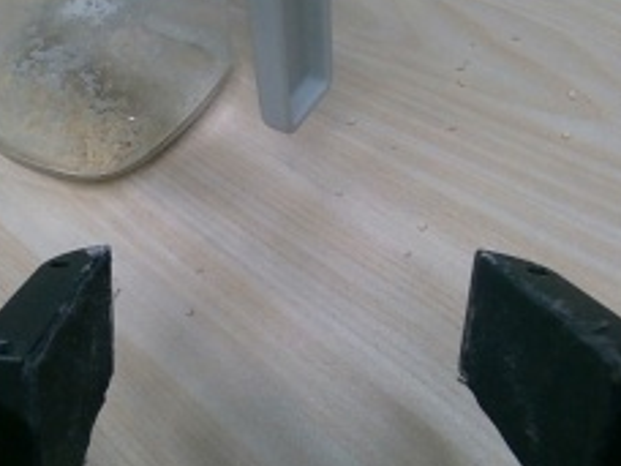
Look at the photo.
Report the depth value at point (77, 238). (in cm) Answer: 14 cm
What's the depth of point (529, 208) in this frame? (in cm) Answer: 16 cm
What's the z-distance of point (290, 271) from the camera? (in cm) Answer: 14 cm
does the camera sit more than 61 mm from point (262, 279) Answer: yep
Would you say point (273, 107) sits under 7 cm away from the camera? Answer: nope
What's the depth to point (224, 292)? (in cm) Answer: 14 cm
